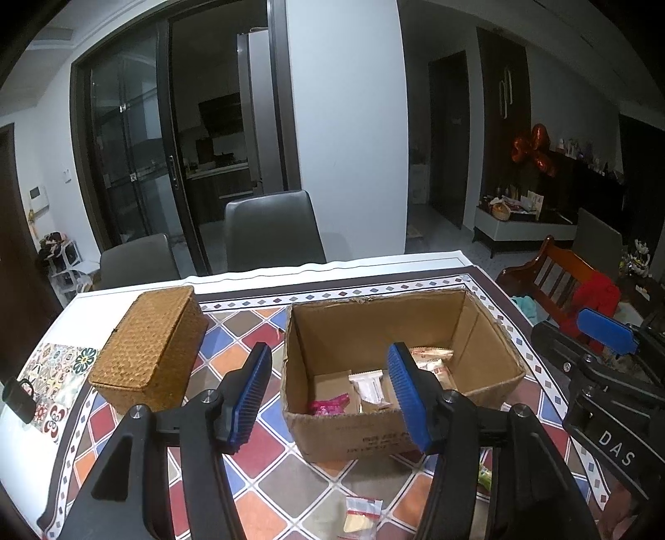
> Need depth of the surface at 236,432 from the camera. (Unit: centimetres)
approx. 6.7 centimetres
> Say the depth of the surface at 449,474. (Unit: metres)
approx. 0.047 metres
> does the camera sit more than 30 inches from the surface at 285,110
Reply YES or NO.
YES
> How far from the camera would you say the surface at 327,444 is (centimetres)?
approx. 21.7 centimetres
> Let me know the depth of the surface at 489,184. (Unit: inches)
approx. 80.0 inches
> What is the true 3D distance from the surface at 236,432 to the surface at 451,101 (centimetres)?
approx. 338.3 centimetres
